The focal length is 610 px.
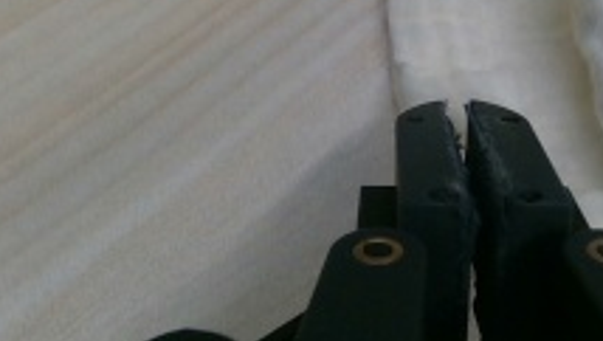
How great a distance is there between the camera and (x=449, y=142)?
3.47 inches

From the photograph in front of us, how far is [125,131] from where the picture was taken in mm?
127

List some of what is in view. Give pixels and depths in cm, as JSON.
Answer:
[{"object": "tabletop", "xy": [60, 32], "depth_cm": 13.5}]

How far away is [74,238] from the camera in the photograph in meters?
0.122

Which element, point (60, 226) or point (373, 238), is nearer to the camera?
point (373, 238)

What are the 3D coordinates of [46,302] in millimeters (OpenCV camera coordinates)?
(-44, 23, 119)

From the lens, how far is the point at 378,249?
0.075 m

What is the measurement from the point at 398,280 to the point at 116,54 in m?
0.088

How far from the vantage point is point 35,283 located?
12.0 centimetres

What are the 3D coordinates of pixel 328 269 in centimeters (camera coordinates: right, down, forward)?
(0.3, 1.1, 7.0)

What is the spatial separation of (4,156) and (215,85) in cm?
4.2

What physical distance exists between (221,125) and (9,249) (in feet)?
0.142

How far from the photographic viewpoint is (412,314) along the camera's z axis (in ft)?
0.204

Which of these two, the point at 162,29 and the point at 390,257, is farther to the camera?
the point at 162,29

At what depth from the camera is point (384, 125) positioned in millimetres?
120

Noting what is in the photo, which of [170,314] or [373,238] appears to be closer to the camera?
[373,238]

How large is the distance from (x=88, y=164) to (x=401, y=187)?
0.071m

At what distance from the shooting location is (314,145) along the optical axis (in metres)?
0.121
